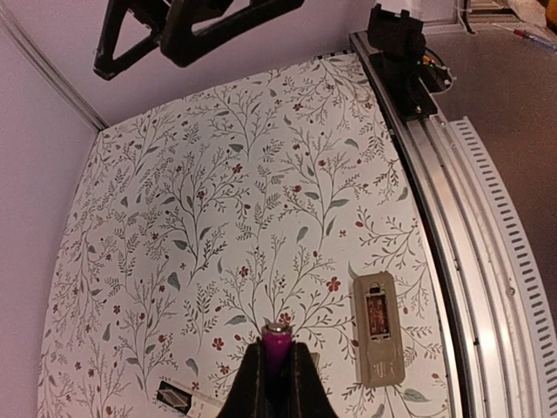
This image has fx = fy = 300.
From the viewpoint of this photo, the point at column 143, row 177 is 55.9 cm away.
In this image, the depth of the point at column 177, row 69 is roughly 65.4 cm.
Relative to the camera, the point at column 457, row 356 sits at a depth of 27.1 cm.
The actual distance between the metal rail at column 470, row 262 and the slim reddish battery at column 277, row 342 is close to 32.9 cm.
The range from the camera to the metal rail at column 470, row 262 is 31.0 cm.
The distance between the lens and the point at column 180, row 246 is 44.9 cm.
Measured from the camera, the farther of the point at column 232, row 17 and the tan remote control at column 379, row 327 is the tan remote control at column 379, row 327.
